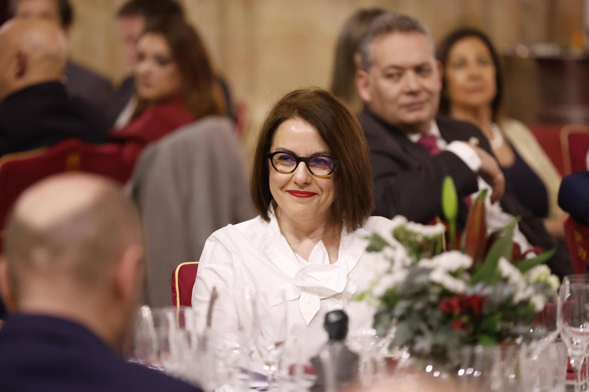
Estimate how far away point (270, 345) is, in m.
6.01
